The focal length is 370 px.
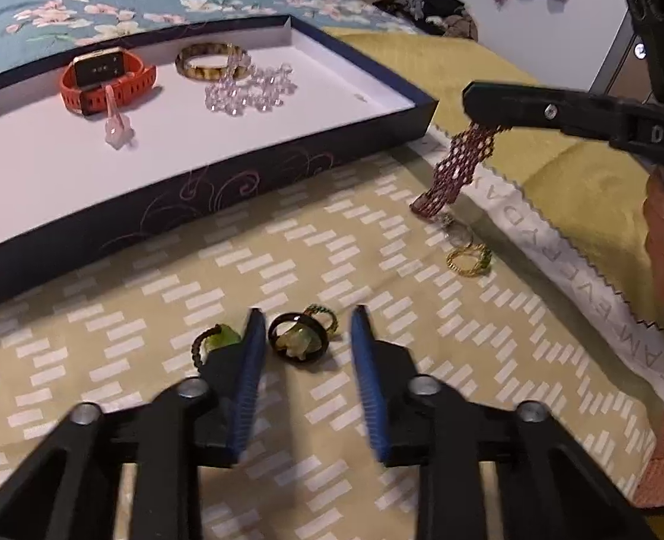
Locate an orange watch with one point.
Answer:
(105, 79)

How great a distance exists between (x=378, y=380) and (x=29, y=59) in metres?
0.54

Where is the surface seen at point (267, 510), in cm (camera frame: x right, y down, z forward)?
(-1.9, 8.0, 10.1)

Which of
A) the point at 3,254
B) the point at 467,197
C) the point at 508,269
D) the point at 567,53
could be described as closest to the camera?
the point at 3,254

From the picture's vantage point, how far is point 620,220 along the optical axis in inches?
10.50

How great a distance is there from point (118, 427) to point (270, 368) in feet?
0.23

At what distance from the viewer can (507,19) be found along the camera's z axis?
1.26m

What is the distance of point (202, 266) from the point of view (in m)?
0.15

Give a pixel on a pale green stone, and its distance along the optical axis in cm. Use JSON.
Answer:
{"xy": [298, 337], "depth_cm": 12.9}

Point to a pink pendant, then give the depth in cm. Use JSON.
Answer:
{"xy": [117, 129], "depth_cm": 17.5}

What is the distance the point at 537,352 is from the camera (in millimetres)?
163

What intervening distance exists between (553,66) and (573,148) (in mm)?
1363

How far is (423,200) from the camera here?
197 millimetres

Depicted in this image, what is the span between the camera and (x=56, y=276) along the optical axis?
0.12 meters

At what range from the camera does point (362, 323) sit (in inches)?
4.60

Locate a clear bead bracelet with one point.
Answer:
[250, 97]

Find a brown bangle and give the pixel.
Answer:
(212, 58)

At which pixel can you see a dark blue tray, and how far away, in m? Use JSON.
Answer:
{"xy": [185, 191], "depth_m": 0.143}

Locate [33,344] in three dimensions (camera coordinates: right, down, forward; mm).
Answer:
(-116, 34, 107)

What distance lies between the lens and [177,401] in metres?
0.07

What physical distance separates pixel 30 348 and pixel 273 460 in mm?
103

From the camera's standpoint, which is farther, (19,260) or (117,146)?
(117,146)

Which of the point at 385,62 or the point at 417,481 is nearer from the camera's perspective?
the point at 417,481
